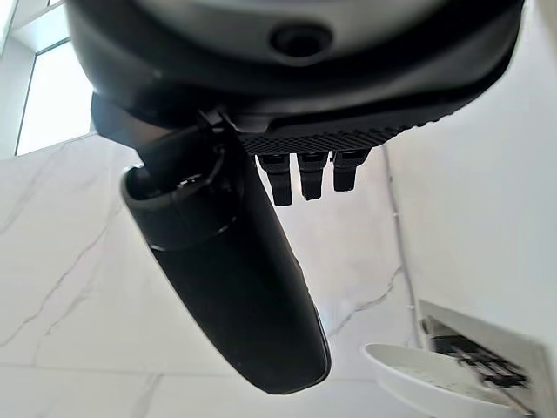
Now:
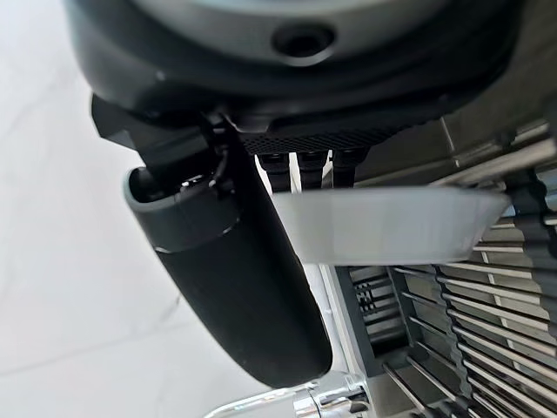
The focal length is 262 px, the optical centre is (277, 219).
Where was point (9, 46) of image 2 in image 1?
hidden
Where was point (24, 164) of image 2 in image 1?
hidden
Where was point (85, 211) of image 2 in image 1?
hidden
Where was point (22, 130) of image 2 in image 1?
hidden
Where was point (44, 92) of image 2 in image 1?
hidden
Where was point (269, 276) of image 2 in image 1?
on the gripper
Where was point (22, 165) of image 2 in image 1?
hidden
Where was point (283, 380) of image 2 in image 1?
on the gripper
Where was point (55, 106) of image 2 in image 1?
hidden
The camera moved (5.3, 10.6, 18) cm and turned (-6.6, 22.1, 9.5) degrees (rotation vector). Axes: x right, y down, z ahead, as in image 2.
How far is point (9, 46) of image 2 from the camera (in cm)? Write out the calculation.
In image 1: hidden, so can't triangulate
Estimated depth ≈ 46.8 cm
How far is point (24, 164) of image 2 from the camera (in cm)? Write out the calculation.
In image 1: hidden, so can't triangulate
Estimated depth ≈ 47.5 cm
